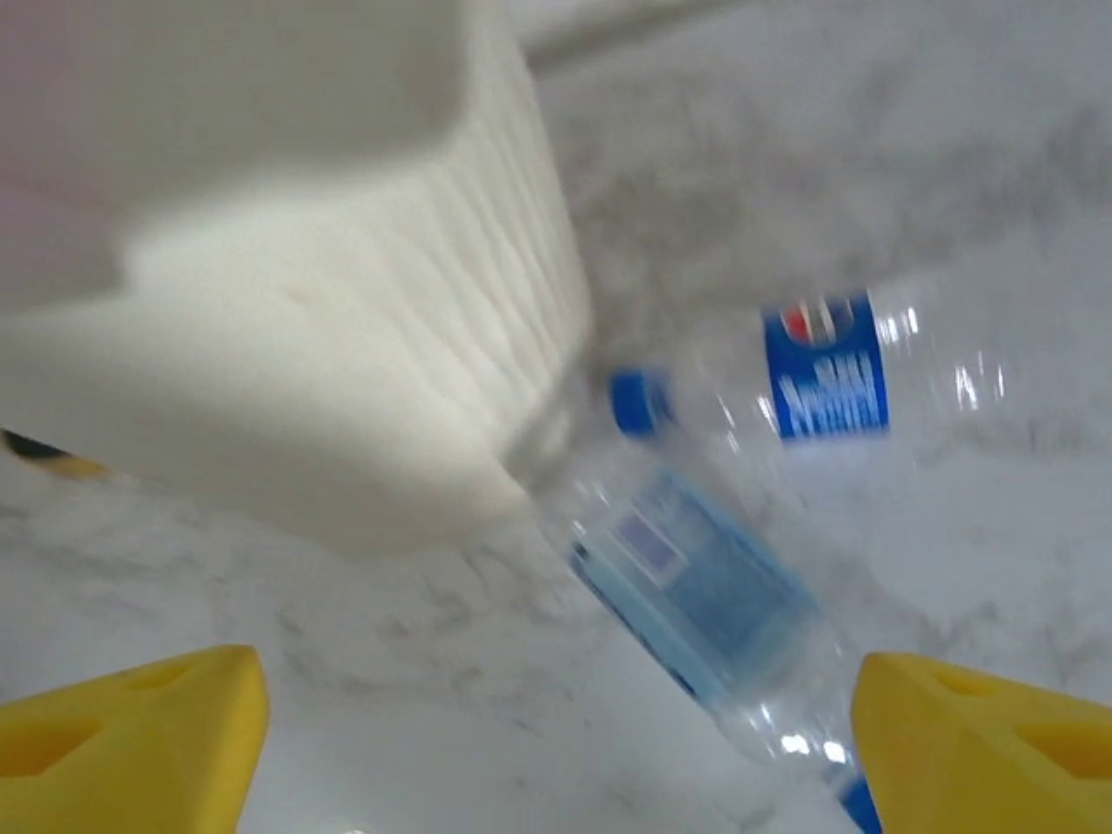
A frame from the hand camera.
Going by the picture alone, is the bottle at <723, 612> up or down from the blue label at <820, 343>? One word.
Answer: Down.
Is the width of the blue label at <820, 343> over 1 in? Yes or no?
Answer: Yes.
